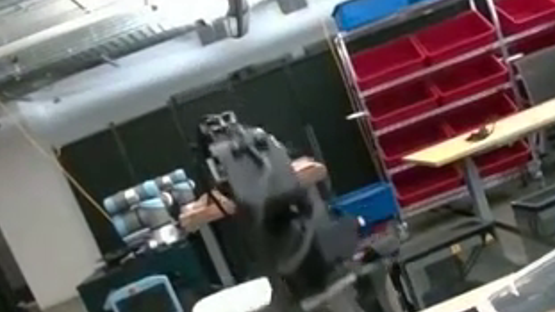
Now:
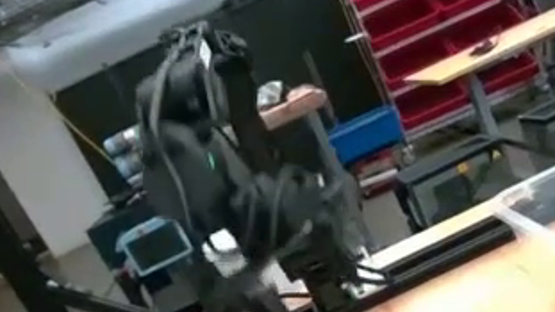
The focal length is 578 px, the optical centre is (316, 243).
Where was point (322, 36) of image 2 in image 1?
[324, 112]
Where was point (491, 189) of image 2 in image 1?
[483, 272]
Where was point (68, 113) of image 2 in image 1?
[70, 168]
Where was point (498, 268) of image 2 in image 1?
out of view
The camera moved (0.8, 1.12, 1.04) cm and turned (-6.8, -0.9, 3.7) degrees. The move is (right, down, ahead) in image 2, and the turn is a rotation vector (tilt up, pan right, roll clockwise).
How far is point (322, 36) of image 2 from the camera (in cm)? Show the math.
In image 1: (324, 112)
Lens distortion: small
With the camera's turn undone = (324, 112) rotated by (6.8, 0.9, -3.7) degrees = (322, 37)
Disparity in y = 37 - 36 = 1 px, too small to triangulate
Estimated depth ≈ 458.3 cm
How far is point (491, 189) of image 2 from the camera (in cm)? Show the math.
In image 1: (483, 272)
Lens distortion: small
With the camera's turn undone = (483, 272) rotated by (6.8, 0.9, -3.7) degrees = (493, 192)
Disparity in y = 192 - 189 = 3 px, too small to triangulate
Estimated depth ≈ 271.6 cm
